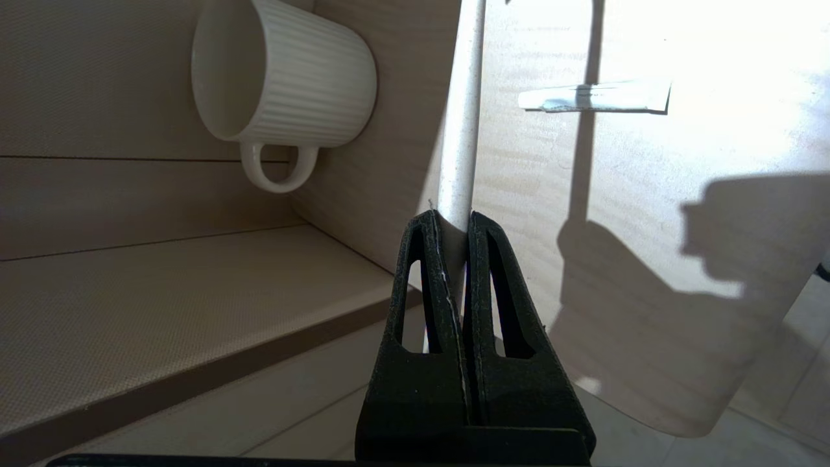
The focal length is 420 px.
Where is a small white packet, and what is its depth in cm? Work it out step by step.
Location: (594, 98)
Edges: (519, 94), (669, 96)
Size in the image = sqrt((669 - 519)^2 + (96 - 94)^2) = 150 px
Actual size ≈ 7.5 cm
Depth = focal length * actual size / size in the image = 420 * 7.5 / 150 = 21.0 cm
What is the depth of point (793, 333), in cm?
77.9
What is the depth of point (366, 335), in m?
0.282
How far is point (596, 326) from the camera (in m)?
0.234
